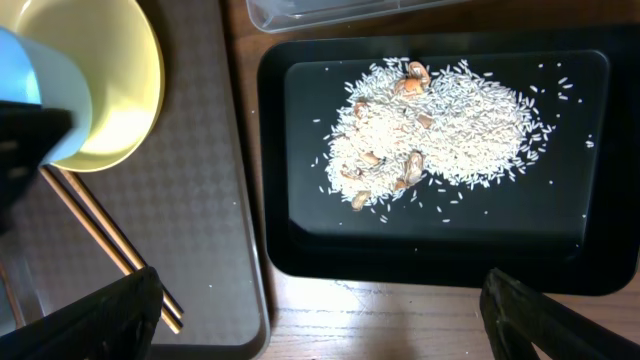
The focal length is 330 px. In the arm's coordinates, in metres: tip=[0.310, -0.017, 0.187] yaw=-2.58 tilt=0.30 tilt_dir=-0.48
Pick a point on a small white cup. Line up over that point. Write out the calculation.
Small white cup: pixel (43, 80)
Spot straight below the gripper: (352, 182)
Error right in the image: about -0.217 m
Error up in the image: about 0.078 m
Image right, in the arm's axes = (cos(yaw), sin(yaw)) = (cos(-2.58), sin(-2.58)) = (-0.846, -0.533)
Image up, in the arm's axes = (-sin(yaw), cos(yaw)) = (0.533, -0.846)
Move = error right * image right + error up * image up = -0.217 * (-0.846, -0.533) + 0.078 * (0.533, -0.846) = (0.225, 0.050) m
Target = tip + move = (0.310, -0.017) + (0.225, 0.050) = (0.535, 0.033) m
Distance to move = sqrt(0.225^2 + 0.050^2) = 0.230 m
Lined up already (within 0.02 m)? 0.230 >= 0.02, so no
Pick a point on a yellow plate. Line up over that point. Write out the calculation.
Yellow plate: pixel (98, 30)
Spot straight below the gripper: (352, 182)
Error right in the image: about -0.235 m
Error up in the image: about 0.133 m
Image right, in the arm's axes = (cos(yaw), sin(yaw)) = (cos(-2.58), sin(-2.58)) = (-0.846, -0.533)
Image up, in the arm's axes = (-sin(yaw), cos(yaw)) = (0.533, -0.846)
Move = error right * image right + error up * image up = -0.235 * (-0.846, -0.533) + 0.133 * (0.533, -0.846) = (0.270, 0.013) m
Target = tip + move = (0.310, -0.017) + (0.270, 0.013) = (0.580, -0.004) m
Distance to move = sqrt(0.270^2 + 0.013^2) = 0.270 m
Lined up already (within 0.02 m)? 0.270 >= 0.02, so no
